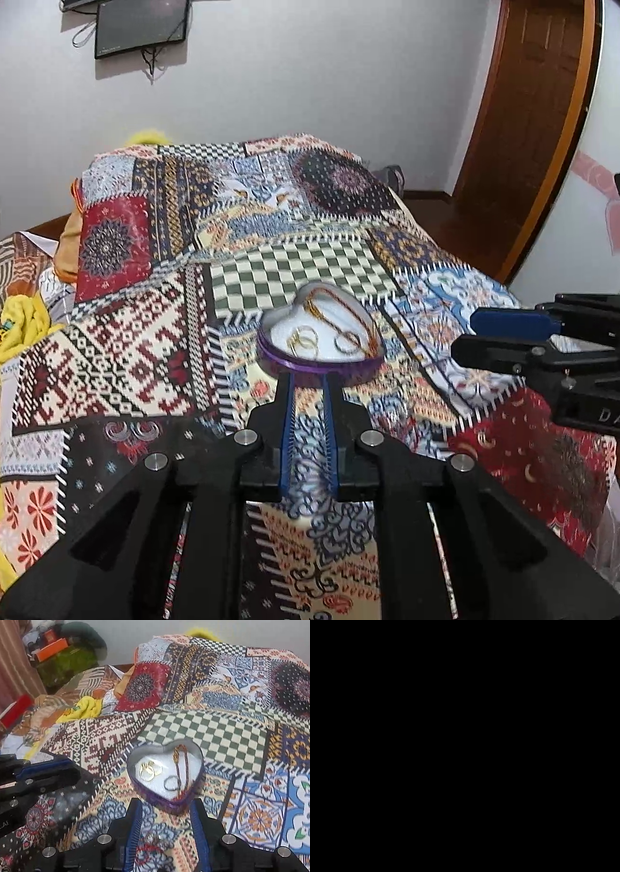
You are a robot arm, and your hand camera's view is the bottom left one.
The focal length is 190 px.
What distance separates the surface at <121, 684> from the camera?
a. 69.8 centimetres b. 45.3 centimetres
a. 69.8 centimetres
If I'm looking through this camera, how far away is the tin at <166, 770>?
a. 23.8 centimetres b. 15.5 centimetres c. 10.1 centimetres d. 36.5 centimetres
a. 23.8 centimetres
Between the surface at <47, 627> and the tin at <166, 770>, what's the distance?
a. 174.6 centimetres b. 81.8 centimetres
a. 174.6 centimetres
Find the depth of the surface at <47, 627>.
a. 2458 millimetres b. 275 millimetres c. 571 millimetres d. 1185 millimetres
d. 1185 millimetres
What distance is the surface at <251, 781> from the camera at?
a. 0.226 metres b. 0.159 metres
a. 0.226 metres
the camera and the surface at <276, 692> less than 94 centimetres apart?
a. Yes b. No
a. Yes
